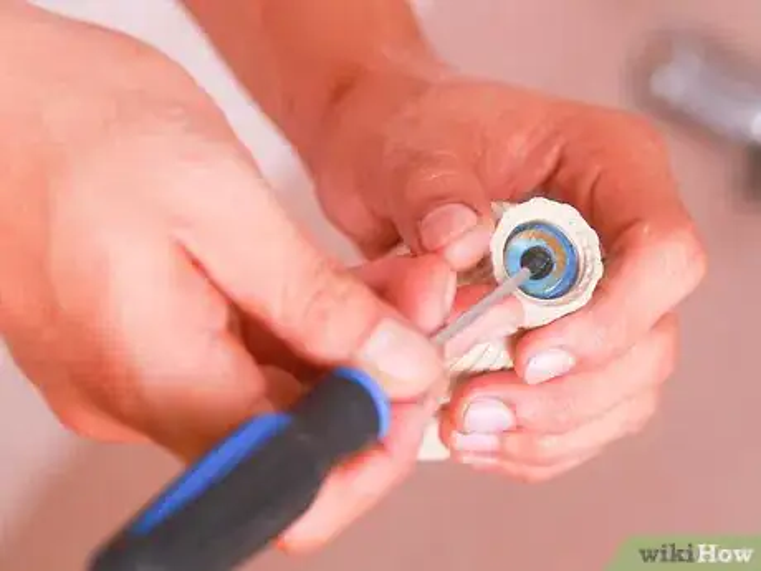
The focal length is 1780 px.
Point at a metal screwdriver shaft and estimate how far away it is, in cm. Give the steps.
Pixel: (480, 307)
Edge pixels: (434, 341), (530, 270)
Span in the image = sqrt((530 - 434)^2 + (341 - 270)^2) = 119 px
Real span: about 2.9 cm
Depth = focal length * real span / span in the image = 1780 * 2.9 / 119 = 43.4 cm
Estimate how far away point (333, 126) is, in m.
0.559
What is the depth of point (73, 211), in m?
0.392
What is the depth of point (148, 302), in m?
0.391
